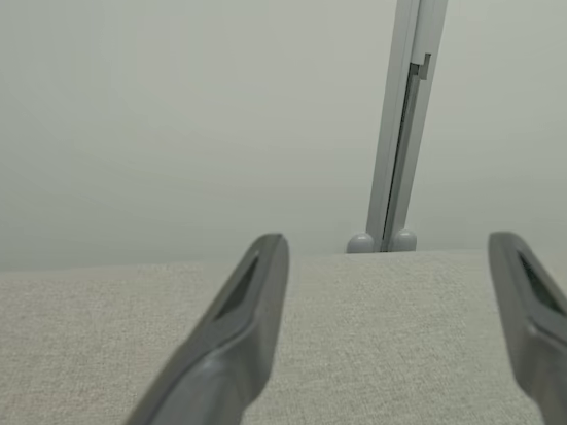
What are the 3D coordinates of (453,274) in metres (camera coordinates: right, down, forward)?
(0.132, 0.050, 0.386)

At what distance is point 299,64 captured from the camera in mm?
577

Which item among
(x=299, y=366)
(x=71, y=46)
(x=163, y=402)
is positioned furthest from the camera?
(x=71, y=46)

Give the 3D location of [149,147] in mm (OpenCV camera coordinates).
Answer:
(-145, -73, 604)

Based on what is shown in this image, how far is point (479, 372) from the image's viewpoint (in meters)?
0.281

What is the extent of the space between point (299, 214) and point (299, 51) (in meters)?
0.210

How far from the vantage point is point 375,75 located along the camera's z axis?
58.9cm

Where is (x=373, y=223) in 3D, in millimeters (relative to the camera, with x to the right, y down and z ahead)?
(120, 16, 684)

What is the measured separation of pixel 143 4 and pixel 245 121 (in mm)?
158

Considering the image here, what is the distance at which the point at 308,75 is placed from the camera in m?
0.584

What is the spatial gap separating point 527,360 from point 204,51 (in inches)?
21.20

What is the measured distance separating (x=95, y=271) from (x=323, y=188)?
0.328 meters

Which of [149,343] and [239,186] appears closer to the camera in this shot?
[149,343]

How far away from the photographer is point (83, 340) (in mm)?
314

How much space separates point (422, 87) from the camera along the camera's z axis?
0.593 meters

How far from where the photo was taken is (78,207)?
0.626 metres

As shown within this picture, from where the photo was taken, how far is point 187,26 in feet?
1.790

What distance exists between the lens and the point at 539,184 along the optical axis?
2.231 feet

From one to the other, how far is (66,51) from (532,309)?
0.562m

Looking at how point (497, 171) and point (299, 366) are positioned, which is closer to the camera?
point (299, 366)

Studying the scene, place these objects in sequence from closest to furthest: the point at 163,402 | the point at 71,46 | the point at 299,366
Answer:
1. the point at 163,402
2. the point at 299,366
3. the point at 71,46

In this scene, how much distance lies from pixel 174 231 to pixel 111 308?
315mm
